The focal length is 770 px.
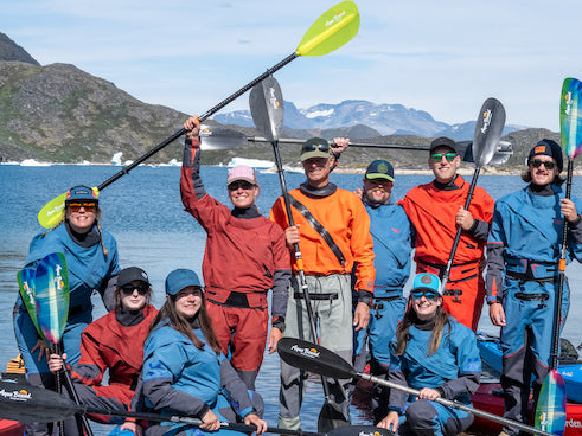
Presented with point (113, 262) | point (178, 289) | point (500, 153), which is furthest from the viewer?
point (500, 153)

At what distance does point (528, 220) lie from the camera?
615 cm

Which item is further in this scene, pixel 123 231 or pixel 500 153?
pixel 123 231

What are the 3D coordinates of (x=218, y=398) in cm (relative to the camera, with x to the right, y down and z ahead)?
(-50, 125, 536)

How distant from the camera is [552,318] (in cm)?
608

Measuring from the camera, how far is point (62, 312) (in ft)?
18.0

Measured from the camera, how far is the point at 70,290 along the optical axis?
5.70m

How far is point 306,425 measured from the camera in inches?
314

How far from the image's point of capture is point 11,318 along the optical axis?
1381 cm

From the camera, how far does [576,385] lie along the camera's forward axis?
24.0ft

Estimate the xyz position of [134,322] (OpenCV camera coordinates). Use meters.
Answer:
(-1.16, 0.78, 5.78)

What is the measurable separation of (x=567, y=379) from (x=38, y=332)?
4.91 metres

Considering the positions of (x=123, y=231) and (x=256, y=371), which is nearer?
(x=256, y=371)

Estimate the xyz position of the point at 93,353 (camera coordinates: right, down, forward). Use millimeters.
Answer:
(-1454, 999, 5731)

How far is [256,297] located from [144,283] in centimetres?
86

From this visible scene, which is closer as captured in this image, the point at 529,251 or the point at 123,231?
the point at 529,251

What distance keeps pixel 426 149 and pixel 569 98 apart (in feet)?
4.68

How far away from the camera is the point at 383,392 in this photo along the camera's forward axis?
670 centimetres

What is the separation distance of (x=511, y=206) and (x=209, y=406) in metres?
2.89

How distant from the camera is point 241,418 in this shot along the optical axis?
5.46 m

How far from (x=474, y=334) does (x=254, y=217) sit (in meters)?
1.98

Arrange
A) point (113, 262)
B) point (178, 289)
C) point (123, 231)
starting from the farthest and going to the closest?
point (123, 231) → point (113, 262) → point (178, 289)

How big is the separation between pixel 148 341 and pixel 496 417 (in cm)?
257
